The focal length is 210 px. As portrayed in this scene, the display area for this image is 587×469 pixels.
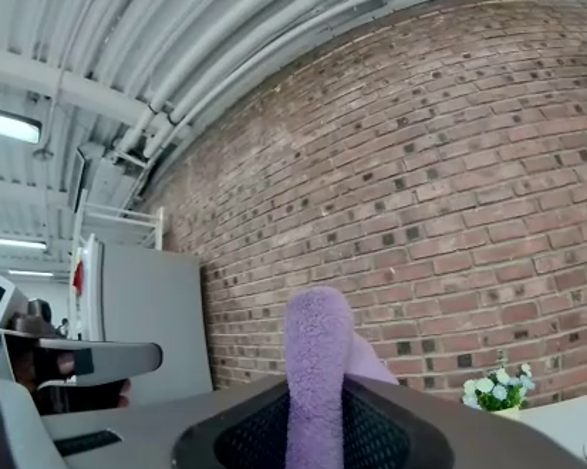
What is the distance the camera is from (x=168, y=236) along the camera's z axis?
160.2cm

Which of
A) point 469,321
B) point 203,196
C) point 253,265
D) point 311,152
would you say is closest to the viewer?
point 469,321

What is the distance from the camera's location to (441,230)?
559mm

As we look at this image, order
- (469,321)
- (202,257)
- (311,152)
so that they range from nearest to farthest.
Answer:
(469,321)
(311,152)
(202,257)

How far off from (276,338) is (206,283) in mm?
573

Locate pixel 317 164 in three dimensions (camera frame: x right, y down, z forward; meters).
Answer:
(0.096, -0.294, 0.881)

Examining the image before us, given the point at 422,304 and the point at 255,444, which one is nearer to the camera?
the point at 255,444

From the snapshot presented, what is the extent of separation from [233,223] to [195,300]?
17.51 inches

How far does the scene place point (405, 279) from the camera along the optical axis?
593mm

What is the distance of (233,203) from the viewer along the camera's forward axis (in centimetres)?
115.7

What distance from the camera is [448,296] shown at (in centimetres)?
50.8

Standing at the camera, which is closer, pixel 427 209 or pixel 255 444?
pixel 255 444

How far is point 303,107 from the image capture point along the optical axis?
1.01 m

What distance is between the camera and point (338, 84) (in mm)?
913

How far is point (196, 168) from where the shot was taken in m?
1.51

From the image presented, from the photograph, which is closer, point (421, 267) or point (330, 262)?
point (421, 267)

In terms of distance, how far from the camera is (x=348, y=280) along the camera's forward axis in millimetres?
702

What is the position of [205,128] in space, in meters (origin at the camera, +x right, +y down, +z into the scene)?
(-0.688, -0.828, 1.586)

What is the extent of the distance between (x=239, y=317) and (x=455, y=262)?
0.93 meters

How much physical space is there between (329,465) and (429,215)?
0.69 meters

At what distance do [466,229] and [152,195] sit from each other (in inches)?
97.36

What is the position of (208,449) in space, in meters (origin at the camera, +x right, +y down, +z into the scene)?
(-0.024, 0.053, 0.037)

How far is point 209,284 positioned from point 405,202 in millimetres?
1060
